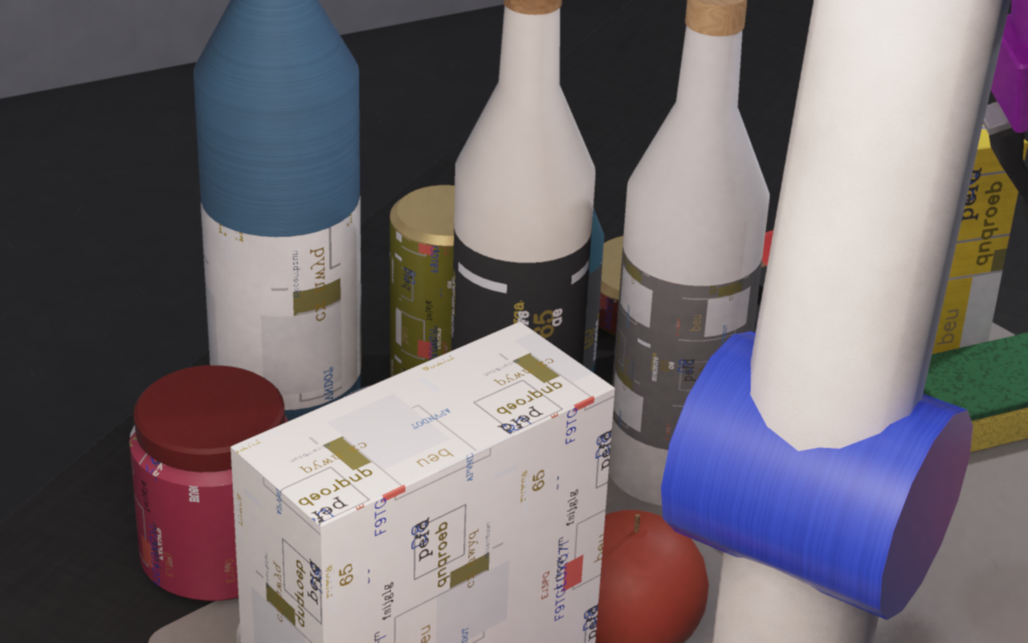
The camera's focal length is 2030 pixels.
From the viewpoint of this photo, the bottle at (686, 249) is 1.062 meters away.
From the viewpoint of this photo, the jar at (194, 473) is 1.028 meters away.
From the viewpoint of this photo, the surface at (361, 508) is 0.817 meters away.
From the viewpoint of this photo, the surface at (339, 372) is 1.160 meters away.
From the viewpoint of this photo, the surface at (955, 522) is 1.154 meters away.
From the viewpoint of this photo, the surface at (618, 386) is 1.140 meters away.
